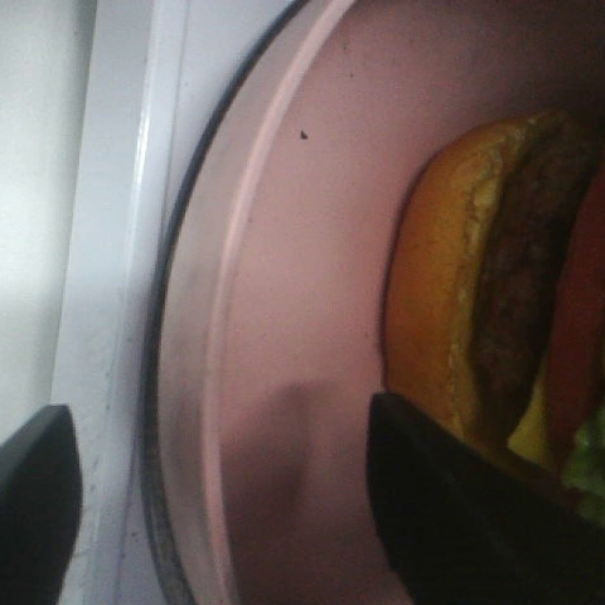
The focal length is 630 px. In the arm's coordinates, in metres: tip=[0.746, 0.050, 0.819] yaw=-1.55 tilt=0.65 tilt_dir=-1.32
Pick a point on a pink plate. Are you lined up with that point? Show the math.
Pink plate: pixel (366, 85)
Spot straight below the gripper: (168, 413)
Offset right in the image ≈ 0.058 m
Offset up in the image ≈ 0.070 m
Image right, in the arm's axes = (cos(yaw), sin(yaw)) = (cos(-1.55), sin(-1.55)) = (0.021, -1.000)
Image up, in the arm's axes = (-sin(yaw), cos(yaw)) = (1.000, 0.021)
Move = offset right · image right + offset up · image up = 0.058 · (0.021, -1.000) + 0.070 · (1.000, 0.021) = (0.071, -0.057) m
Target = tip + move = (0.746, 0.050) + (0.071, -0.057) = (0.817, -0.007) m
Distance to move = √(0.071² + (-0.057)²) = 0.091 m
Lined up (within 0.02 m)? 0.091 ≥ 0.02, so no
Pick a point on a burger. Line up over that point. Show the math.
Burger: pixel (499, 305)
Spot straight below the gripper: (168, 413)
Offset right in the image ≈ 0.067 m
Offset up in the image ≈ 0.021 m
Image right, in the arm's axes = (cos(yaw), sin(yaw)) = (cos(-1.55), sin(-1.55)) = (0.021, -1.000)
Image up, in the arm's axes = (-sin(yaw), cos(yaw)) = (1.000, 0.021)
Move = offset right · image right + offset up · image up = 0.067 · (0.021, -1.000) + 0.021 · (1.000, 0.021) = (0.022, -0.067) m
Target = tip + move = (0.746, 0.050) + (0.022, -0.067) = (0.768, -0.017) m
Distance to move = √(0.022² + (-0.067)²) = 0.071 m
Lined up before the move (within 0.02 m)? 0.071 ≥ 0.02, so no
